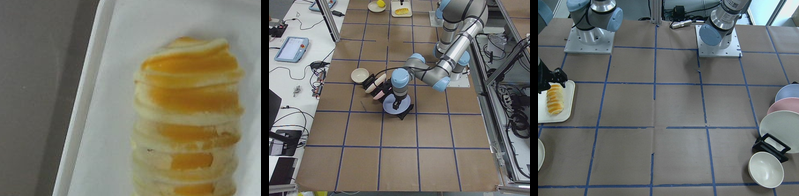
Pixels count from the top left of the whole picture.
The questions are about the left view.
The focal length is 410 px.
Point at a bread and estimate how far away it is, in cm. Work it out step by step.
Position in the image: (186, 138)
Opposite edges: (132, 150), (236, 156)
Size in pixels = √((236 - 132)² + (156 - 150)²) = 104 px
Actual size ≈ 6.2 cm
Depth = focal length · actual size / size in pixels = 410 · 6.2 / 104 = 24.4 cm
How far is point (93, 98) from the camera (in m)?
0.267
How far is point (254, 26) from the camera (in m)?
0.257
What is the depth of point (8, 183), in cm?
28.4
